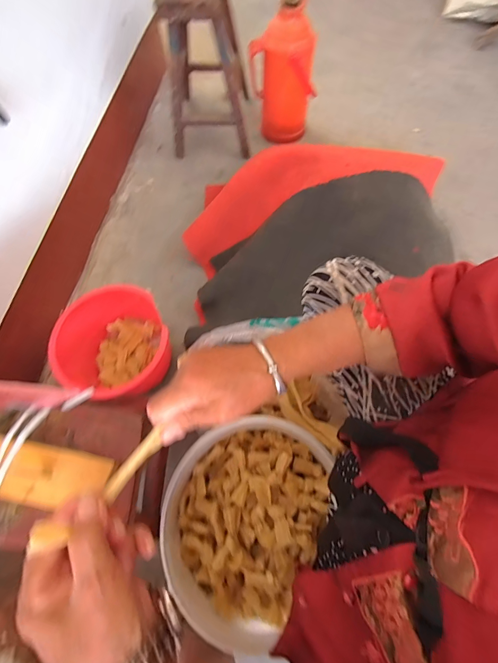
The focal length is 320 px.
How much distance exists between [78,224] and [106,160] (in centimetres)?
23.4

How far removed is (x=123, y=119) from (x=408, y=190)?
914 millimetres

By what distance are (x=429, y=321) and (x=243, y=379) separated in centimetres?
17.4

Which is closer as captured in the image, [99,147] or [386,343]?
[386,343]

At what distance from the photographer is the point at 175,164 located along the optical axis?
1064mm

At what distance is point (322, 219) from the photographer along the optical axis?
2.374ft

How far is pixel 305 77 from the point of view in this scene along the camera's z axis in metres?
0.894

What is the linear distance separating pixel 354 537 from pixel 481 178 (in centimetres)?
120.9

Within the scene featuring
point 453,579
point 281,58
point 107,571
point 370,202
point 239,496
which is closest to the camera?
point 453,579

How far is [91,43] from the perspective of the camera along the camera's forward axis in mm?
832

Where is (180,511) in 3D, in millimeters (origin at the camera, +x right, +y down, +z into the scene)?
(-105, 269, 535)

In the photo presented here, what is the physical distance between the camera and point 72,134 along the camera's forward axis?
0.814m

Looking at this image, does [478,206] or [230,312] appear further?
[478,206]

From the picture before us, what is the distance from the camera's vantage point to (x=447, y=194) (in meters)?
0.994

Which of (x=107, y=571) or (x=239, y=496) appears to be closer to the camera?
(x=107, y=571)

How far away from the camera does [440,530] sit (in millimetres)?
229

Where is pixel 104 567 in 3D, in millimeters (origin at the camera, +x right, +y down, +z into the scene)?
(-92, 148, 229)

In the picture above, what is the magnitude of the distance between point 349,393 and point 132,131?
1.107 meters

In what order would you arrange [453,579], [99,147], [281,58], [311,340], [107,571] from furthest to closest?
[99,147], [281,58], [311,340], [107,571], [453,579]

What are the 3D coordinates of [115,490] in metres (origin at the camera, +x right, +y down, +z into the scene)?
(-0.100, 0.117, 0.263)

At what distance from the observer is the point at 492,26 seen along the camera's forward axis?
4.240 feet

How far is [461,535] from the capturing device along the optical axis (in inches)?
8.13

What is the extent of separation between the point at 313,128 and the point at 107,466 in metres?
1.201
